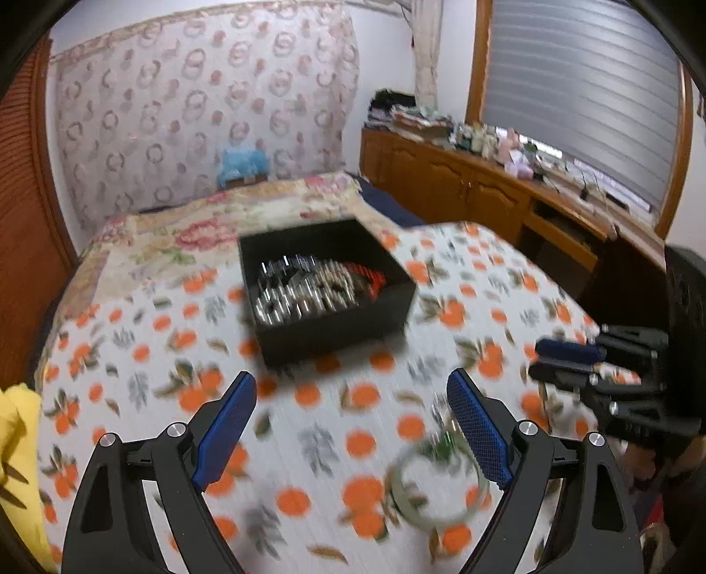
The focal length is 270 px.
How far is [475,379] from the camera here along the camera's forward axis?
21.5 centimetres

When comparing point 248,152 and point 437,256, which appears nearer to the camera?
point 437,256

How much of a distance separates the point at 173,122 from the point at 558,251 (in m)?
2.426

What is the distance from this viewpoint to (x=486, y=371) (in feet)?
0.725

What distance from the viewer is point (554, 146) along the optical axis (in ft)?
3.622

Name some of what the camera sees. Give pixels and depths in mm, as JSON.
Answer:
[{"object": "small green charm", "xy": [444, 443], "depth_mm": 172}, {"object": "orange-print cloth", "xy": [133, 344], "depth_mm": 203}]

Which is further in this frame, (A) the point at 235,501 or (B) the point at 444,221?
(B) the point at 444,221

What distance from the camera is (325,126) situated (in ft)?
5.833

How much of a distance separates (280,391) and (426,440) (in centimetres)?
11.6

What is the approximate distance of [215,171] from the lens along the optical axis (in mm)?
1646

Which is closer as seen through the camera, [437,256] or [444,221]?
[437,256]

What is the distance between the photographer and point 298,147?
71.44 inches

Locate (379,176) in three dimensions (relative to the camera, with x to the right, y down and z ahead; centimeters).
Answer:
(21.0, -99.4, 200.5)

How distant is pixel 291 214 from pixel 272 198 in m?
0.224

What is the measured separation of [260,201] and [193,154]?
950 millimetres

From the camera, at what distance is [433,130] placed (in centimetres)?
147.8

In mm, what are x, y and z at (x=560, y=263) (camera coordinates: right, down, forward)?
(1011, -181, 1038)

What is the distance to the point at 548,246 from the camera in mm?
1075
